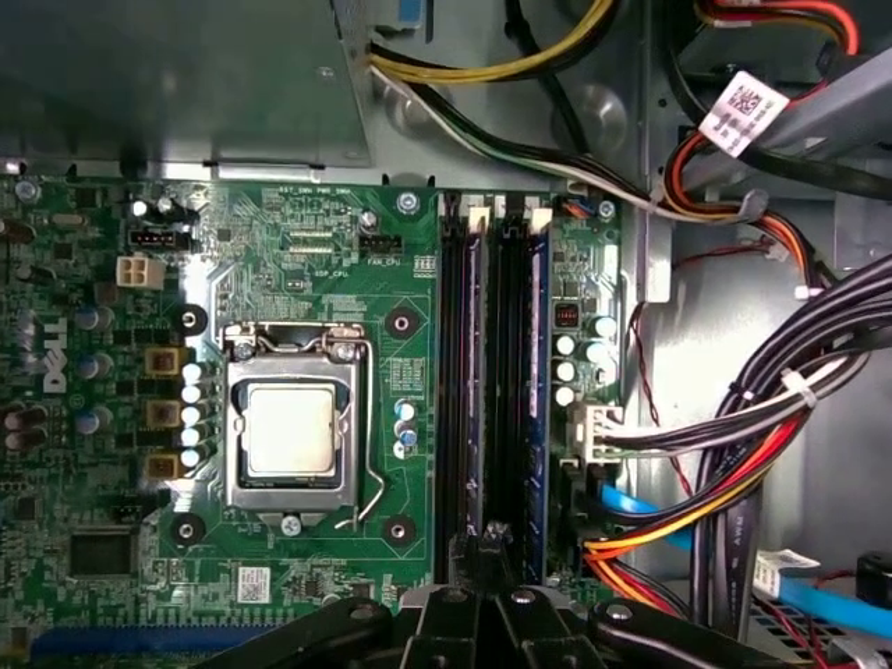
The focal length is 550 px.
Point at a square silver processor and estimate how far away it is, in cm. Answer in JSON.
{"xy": [290, 431], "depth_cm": 19.2}
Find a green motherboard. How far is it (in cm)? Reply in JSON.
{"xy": [98, 251], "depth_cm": 19.3}
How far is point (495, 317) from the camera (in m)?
0.195
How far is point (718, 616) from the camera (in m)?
0.153
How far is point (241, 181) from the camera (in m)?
0.196
